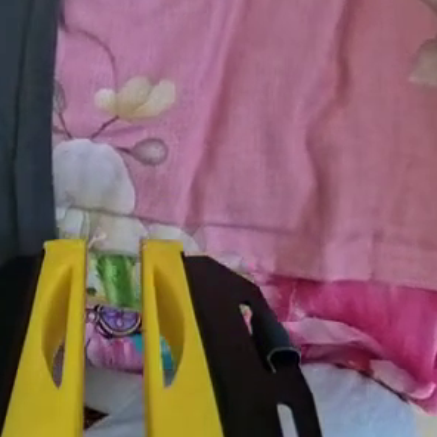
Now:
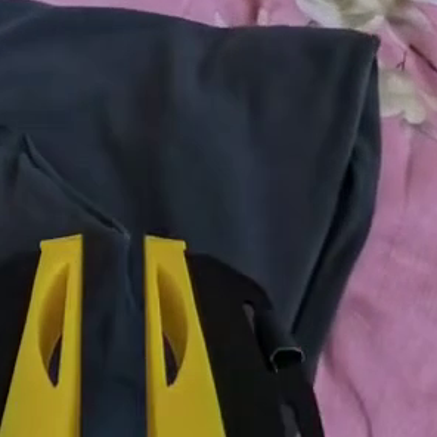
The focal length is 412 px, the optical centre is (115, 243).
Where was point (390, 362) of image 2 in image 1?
[112, 10]
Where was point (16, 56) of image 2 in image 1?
out of view
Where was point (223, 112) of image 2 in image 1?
out of view
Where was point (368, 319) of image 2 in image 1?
out of view
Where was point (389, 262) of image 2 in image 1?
out of view
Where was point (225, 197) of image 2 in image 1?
out of view
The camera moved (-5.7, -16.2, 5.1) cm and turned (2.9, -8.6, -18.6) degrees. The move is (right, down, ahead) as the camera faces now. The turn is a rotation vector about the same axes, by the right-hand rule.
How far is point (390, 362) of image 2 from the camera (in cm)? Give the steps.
Same point in image 1: (112, 10)
Lens distortion: too large to triangulate
Estimated depth ≈ 16.0 cm
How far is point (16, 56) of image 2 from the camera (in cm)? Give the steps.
Same point in image 1: out of view, so can't triangulate
Estimated depth ≈ 27.3 cm
